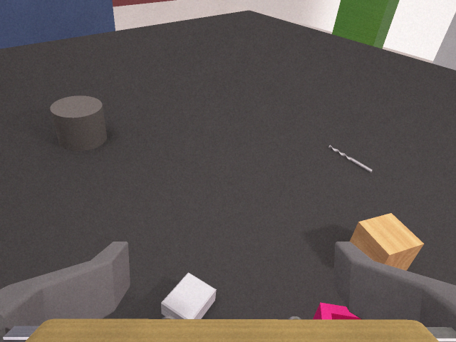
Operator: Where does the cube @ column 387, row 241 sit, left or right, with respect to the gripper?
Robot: right
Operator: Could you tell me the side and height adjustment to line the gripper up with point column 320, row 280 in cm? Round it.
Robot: 7 cm right, then 5 cm down
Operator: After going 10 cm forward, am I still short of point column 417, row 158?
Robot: yes
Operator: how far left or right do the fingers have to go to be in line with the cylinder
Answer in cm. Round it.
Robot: 15 cm left
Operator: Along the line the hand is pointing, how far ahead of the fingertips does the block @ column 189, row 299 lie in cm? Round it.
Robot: 5 cm
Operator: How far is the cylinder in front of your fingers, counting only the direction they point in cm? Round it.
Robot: 19 cm
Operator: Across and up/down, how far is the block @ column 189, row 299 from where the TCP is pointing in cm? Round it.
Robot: 3 cm left, then 4 cm down
